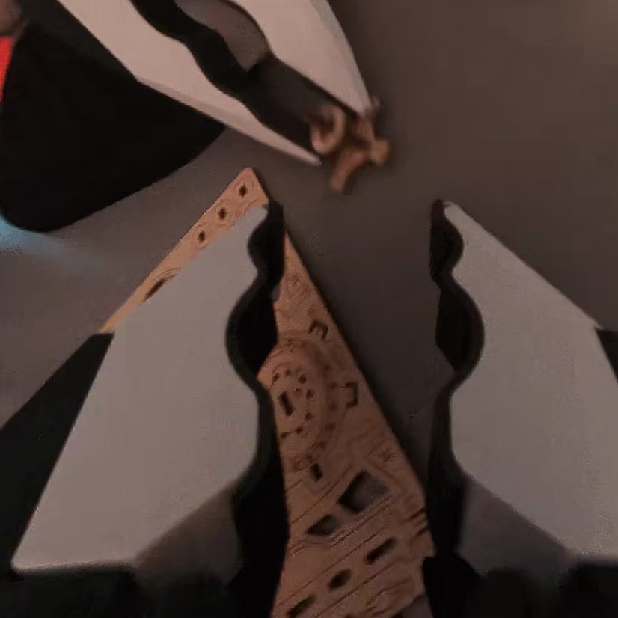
> Between the surface at (574, 220) and the surface at (230, 567), which is nearer the lens?
surface at (230, 567)
> Between the surface at (221, 488) and the surface at (428, 433), which is nearer the lens?
surface at (221, 488)
> Between the surface at (420, 332) and the surface at (513, 601), which is nearer the lens?
surface at (513, 601)
> What's the camera depth reading for the surface at (545, 431)? Report lengths in centimeters.
7.6
> What's the spatial distance between the surface at (221, 488) and the surface at (574, 220)? Report lengths in centimeters.
11.1
> How far would I have to move to get from the surface at (230, 567) to the surface at (513, 601) in a straight line? Report lengths in centimeters.
3.5
